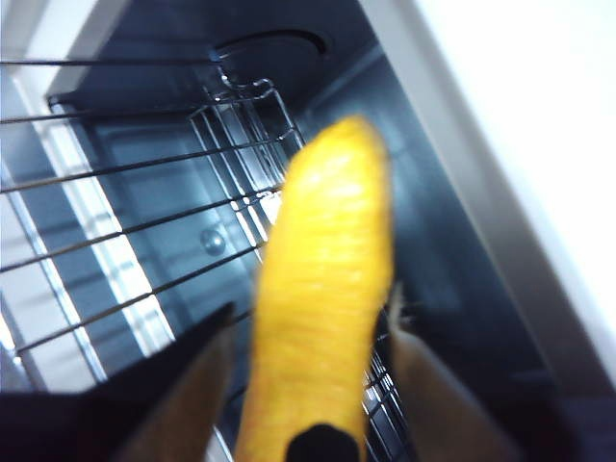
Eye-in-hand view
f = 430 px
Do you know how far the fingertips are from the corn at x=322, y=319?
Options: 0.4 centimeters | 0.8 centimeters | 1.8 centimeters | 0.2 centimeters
1.8 centimeters
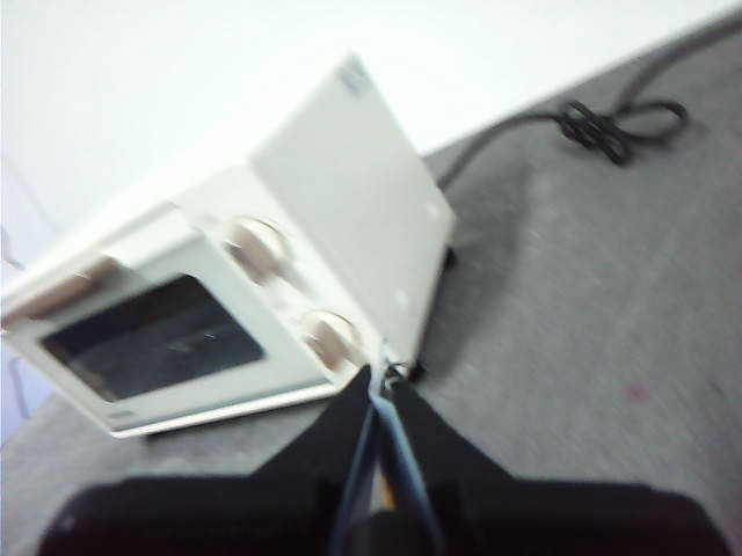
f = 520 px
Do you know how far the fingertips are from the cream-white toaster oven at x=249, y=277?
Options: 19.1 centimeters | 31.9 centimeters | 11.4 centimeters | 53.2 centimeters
19.1 centimeters
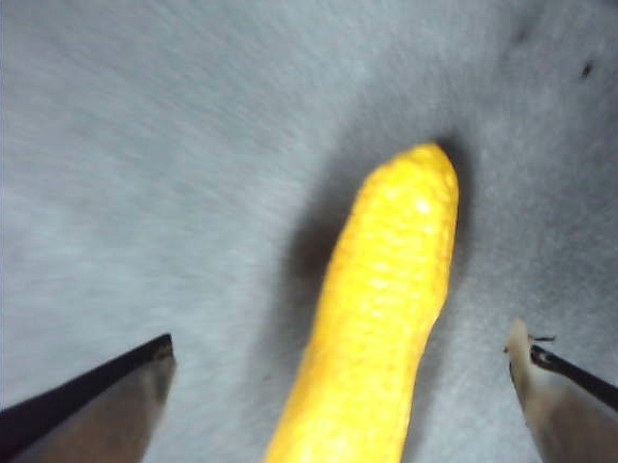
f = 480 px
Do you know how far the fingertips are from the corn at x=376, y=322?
1.3 centimeters.
